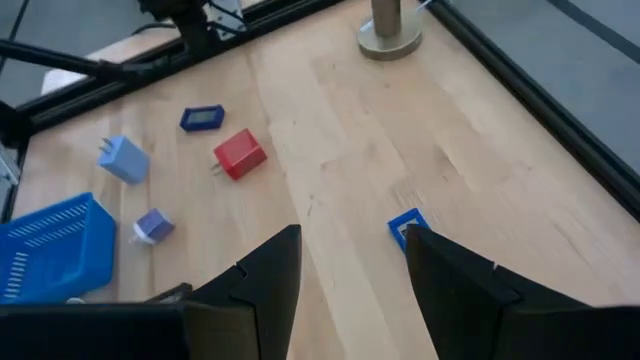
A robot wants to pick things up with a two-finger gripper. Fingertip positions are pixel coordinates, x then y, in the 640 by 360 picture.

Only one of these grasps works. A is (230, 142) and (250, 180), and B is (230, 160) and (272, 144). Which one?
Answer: A

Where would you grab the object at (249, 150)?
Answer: [[217, 178], [271, 142]]

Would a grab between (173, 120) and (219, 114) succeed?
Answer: No

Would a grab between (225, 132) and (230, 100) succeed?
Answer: No

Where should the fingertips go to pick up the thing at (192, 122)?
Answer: [[193, 141], [209, 102]]

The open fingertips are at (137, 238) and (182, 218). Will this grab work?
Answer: Yes

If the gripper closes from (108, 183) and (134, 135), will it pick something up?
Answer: Yes

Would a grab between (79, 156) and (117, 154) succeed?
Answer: No

